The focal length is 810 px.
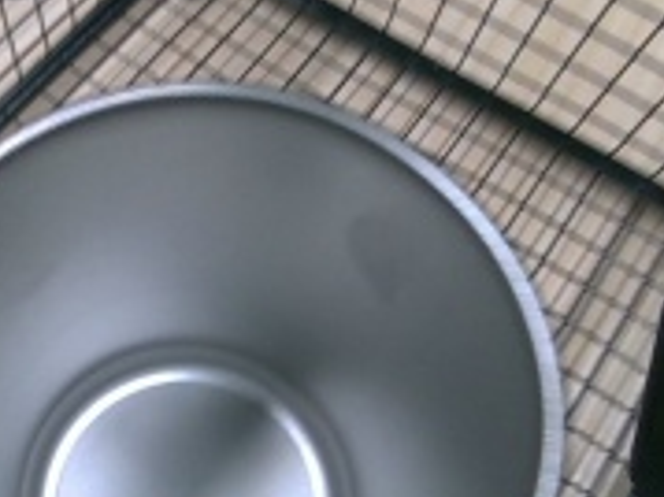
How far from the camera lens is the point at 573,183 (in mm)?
258

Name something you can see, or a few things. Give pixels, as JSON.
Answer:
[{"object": "empty cup", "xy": [198, 409]}]

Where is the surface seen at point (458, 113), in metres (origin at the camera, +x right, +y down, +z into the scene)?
(0.037, -0.042, 0.264)

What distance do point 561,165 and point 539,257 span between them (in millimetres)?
33

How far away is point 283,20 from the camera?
10.69 inches

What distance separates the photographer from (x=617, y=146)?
0.844 feet

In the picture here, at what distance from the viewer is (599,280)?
24.4 cm

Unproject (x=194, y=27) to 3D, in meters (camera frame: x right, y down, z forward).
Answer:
(-0.046, -0.073, 0.265)

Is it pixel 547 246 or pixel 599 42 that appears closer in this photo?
pixel 547 246

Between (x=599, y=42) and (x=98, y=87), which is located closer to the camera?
(x=98, y=87)

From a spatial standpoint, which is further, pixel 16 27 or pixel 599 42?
pixel 599 42

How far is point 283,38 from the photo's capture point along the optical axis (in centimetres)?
26.8

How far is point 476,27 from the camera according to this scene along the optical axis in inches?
11.07

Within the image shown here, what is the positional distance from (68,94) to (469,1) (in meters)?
0.137

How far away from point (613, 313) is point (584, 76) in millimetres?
82

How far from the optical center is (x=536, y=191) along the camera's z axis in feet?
0.835

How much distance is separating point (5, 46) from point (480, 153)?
0.154 meters

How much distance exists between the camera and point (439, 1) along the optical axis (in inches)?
11.17
